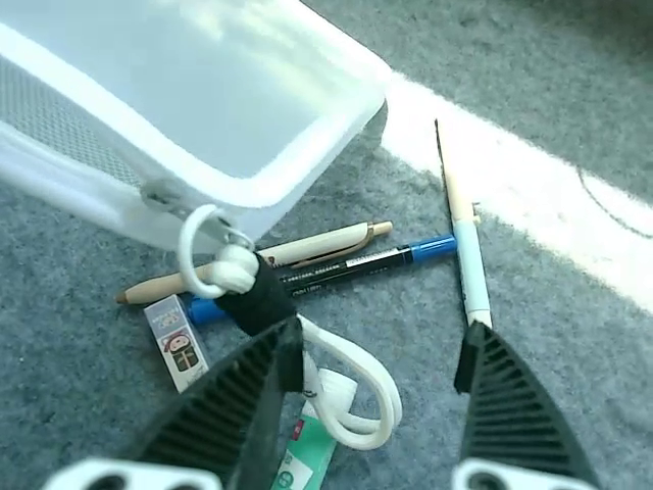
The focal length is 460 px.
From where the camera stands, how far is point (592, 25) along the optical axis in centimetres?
31.9

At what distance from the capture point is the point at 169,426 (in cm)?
8.4

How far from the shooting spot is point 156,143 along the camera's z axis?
0.410 feet

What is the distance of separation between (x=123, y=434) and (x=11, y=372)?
6.3 cm

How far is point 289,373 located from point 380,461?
0.119m

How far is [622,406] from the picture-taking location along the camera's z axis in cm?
22.5

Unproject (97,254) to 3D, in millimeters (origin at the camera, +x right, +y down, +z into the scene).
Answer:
(-125, 5, 240)

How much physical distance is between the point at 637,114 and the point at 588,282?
12.4cm

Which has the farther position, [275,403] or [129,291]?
[129,291]

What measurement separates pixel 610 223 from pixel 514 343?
95mm

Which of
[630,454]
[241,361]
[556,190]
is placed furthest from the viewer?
[556,190]

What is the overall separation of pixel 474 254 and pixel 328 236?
0.077 metres

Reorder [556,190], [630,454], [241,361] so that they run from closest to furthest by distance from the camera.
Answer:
[241,361]
[630,454]
[556,190]

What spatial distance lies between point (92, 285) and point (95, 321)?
1.9cm

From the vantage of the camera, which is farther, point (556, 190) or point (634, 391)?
point (556, 190)

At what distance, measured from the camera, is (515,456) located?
81mm

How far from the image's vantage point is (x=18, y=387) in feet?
0.703

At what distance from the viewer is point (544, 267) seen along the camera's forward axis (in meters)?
0.250

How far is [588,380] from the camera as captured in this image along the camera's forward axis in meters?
0.229

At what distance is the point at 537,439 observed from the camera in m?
0.085

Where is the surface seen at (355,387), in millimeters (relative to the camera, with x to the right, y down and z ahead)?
(8, 66, 213)

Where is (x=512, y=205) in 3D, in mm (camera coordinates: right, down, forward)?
(100, -23, 264)
